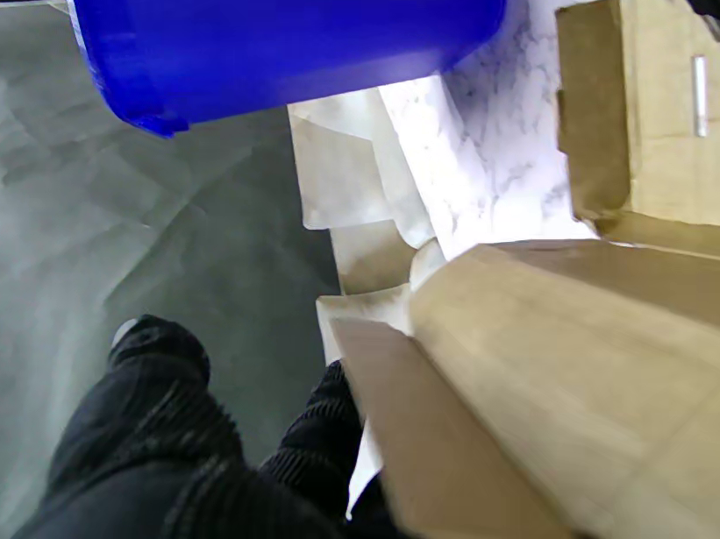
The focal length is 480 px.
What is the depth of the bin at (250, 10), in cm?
27.9
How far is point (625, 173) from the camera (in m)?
0.217
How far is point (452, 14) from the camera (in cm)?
30.0
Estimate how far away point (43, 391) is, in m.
0.621
